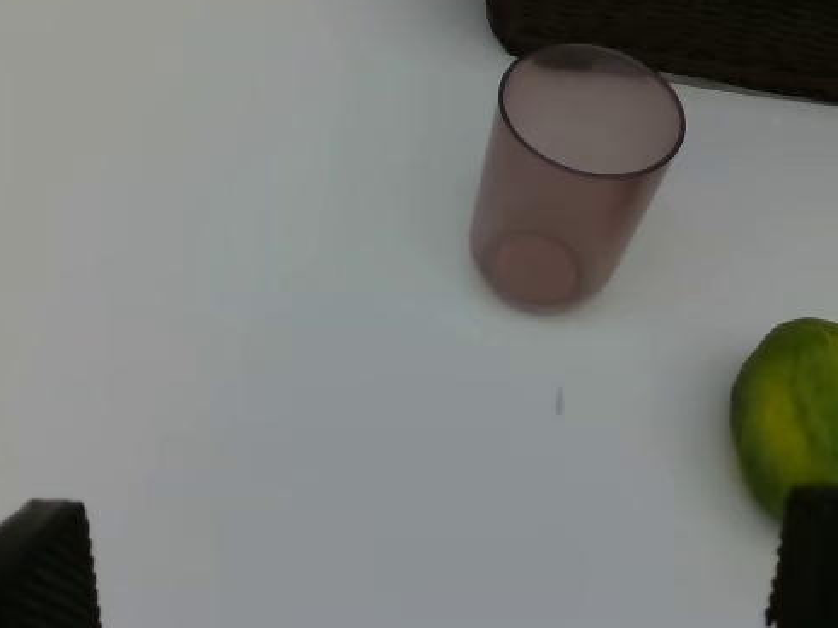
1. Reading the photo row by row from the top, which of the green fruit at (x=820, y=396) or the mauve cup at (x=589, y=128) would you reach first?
the mauve cup
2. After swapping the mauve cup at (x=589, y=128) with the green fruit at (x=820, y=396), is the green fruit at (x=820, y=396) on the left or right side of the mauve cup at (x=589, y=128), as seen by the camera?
left
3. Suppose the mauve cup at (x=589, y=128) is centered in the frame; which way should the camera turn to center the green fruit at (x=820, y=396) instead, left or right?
right
